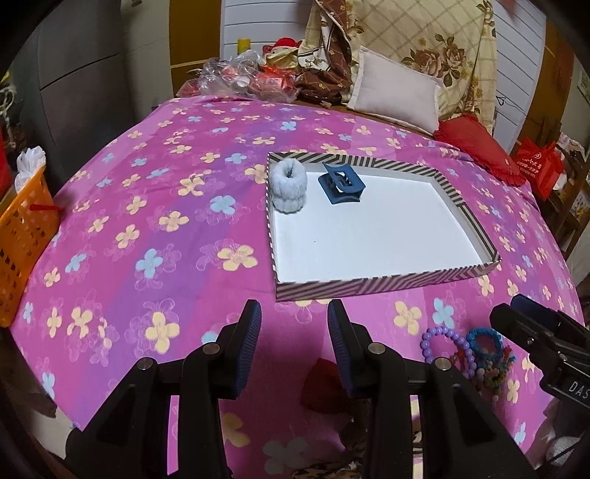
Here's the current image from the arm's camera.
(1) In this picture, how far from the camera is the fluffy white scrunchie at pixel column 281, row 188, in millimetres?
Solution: I'd estimate 258 mm.
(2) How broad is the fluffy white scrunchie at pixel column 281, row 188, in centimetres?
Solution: Somewhere near 4.5 cm.
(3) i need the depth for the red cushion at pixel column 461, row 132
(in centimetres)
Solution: Around 62.0 cm.
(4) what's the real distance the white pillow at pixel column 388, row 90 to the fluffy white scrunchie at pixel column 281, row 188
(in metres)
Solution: Best guess: 0.825 m.
